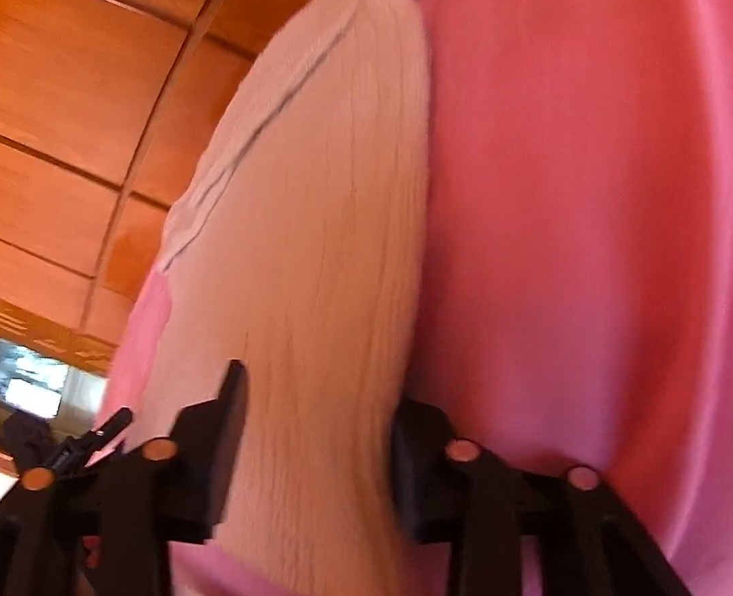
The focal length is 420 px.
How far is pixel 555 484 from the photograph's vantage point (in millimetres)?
76

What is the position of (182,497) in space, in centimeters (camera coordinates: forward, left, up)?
(6.9, 3.4, -4.0)

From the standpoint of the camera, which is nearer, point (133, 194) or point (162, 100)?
point (162, 100)

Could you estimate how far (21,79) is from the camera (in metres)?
0.461

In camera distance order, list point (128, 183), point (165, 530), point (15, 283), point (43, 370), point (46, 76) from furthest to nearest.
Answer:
point (43, 370), point (15, 283), point (128, 183), point (46, 76), point (165, 530)

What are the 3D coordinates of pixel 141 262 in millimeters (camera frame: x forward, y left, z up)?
(882, 531, 80)

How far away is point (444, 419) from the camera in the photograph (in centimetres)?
9.6

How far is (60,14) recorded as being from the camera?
1.295 feet

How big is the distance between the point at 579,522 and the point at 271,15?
624 millimetres

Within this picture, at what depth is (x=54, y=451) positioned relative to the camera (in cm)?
33.1

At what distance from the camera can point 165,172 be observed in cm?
69.1

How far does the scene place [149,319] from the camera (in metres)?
0.673

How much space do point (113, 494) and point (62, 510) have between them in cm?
1.4

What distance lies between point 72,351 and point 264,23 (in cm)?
226.0

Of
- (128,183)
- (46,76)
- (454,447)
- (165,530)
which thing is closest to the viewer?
(165,530)

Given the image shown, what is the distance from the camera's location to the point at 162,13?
0.444m

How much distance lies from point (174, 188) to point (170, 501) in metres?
0.778

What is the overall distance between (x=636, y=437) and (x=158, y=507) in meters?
0.095

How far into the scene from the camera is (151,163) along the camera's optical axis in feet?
2.189

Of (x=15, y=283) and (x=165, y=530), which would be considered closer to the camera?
(x=165, y=530)

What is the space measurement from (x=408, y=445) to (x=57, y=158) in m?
0.862

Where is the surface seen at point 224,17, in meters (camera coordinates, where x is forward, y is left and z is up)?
(0.469, 0.190, 0.400)

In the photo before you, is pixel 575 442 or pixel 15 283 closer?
pixel 575 442
